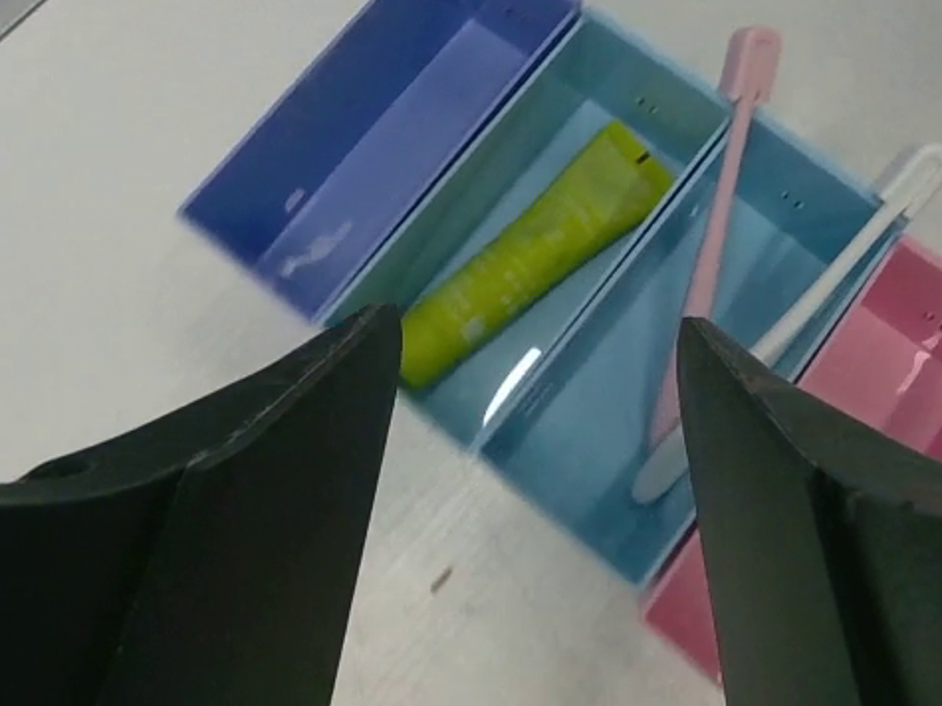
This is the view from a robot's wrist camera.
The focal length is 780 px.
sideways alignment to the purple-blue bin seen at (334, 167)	10.5 cm left.
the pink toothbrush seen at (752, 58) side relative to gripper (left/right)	Right.
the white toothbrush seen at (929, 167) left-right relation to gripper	Right.
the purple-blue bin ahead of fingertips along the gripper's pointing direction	17.8 cm.
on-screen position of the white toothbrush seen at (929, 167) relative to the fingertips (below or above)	Above.
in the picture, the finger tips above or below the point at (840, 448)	Above.
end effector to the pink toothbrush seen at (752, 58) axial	15.3 cm.
